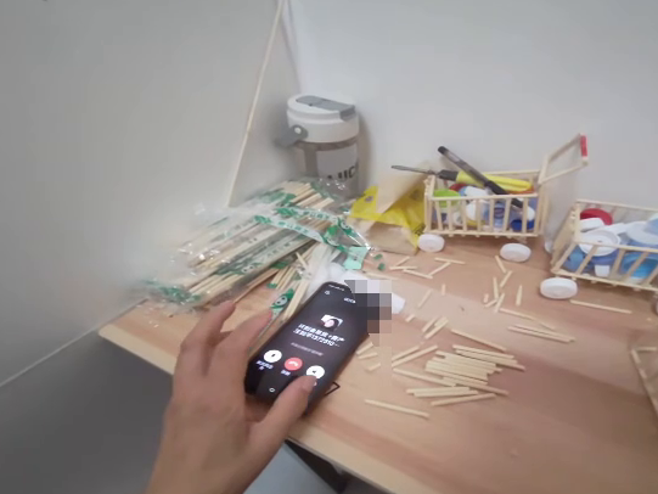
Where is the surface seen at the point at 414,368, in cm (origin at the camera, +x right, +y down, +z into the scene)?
(7.3, 13.8, 31.6)

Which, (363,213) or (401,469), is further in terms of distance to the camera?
(363,213)

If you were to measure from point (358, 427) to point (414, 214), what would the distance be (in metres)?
0.317

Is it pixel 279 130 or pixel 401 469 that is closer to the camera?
pixel 401 469

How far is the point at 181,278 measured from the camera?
0.404 metres

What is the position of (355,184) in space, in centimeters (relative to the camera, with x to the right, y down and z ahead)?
(3.8, -11.2, 53.5)

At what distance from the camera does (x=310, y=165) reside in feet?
1.806

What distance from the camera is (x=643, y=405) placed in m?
0.257

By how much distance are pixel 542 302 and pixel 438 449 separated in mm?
207

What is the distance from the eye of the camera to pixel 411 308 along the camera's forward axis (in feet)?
1.234

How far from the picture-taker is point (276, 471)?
2.245 feet

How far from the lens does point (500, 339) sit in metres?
0.327

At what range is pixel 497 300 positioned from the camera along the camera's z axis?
0.370 metres

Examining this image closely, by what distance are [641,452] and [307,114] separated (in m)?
0.491

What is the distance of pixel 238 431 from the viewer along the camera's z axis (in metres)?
0.229

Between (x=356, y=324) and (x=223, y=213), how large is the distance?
0.226m

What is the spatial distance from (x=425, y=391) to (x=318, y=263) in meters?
0.211

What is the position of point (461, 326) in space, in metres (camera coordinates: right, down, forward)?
(0.125, 0.100, 0.346)

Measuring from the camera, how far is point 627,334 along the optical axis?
31.2 centimetres

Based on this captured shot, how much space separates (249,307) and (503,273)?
281mm
